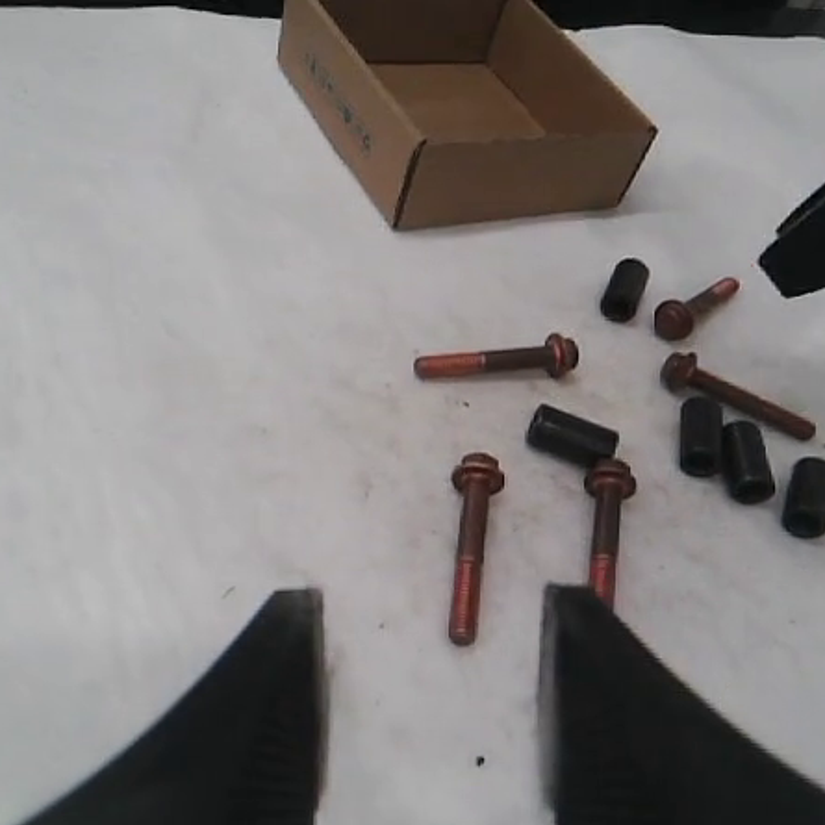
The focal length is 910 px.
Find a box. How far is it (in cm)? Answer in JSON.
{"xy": [462, 102], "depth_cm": 52.6}
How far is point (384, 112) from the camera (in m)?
0.41
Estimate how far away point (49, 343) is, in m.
0.33
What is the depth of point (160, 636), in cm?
27.0
